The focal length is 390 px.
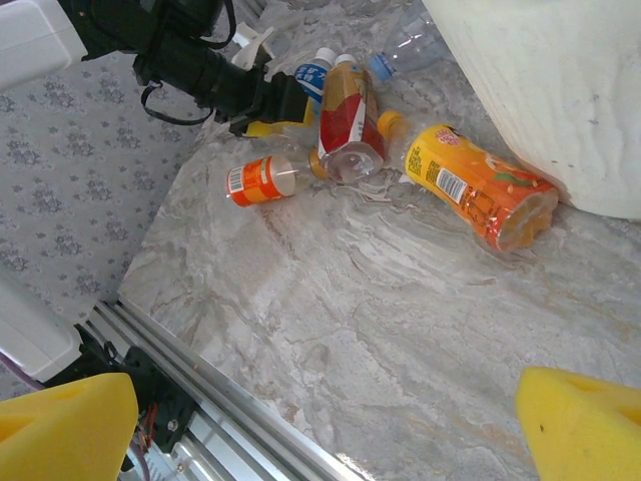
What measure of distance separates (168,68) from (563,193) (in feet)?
1.245

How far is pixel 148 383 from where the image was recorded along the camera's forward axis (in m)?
0.522

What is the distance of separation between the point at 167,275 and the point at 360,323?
1.294ft

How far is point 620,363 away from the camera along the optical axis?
0.865ft

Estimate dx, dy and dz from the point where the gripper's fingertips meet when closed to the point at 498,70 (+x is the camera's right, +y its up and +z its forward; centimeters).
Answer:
(9.6, 12.9, 12.0)

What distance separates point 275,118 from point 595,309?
0.367 m

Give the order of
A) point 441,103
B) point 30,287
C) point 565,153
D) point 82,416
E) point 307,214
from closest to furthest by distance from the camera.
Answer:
1. point 82,416
2. point 565,153
3. point 441,103
4. point 307,214
5. point 30,287

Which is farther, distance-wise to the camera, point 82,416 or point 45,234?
point 45,234

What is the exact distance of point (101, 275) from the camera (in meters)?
0.771

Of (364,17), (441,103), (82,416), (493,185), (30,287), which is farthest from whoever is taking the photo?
(30,287)

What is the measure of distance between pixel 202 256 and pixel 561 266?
0.486 meters

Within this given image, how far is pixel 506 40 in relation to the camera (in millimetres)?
194

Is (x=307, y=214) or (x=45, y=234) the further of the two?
(x=45, y=234)

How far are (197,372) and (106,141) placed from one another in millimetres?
486

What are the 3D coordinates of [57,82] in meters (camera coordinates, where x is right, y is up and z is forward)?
(-0.452, 0.271, 0.662)

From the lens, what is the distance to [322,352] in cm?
41.1

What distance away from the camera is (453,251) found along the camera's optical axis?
36.9cm

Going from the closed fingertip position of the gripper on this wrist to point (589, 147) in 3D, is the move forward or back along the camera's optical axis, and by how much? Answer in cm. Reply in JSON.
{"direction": "forward", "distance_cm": 13.0}

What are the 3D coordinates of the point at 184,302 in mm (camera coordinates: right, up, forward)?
(-209, -93, 596)

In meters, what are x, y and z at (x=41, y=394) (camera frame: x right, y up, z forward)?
(-0.057, -0.031, 0.079)

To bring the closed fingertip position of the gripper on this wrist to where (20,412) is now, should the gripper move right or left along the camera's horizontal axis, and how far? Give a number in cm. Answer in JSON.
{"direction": "left", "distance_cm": 5.6}

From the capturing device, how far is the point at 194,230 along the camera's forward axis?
25.90 inches

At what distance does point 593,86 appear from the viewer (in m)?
0.189

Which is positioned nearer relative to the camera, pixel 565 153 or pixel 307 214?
pixel 565 153

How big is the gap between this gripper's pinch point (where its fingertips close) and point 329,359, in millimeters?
322

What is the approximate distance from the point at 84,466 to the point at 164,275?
2.049ft

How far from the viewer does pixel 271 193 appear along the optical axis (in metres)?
0.519
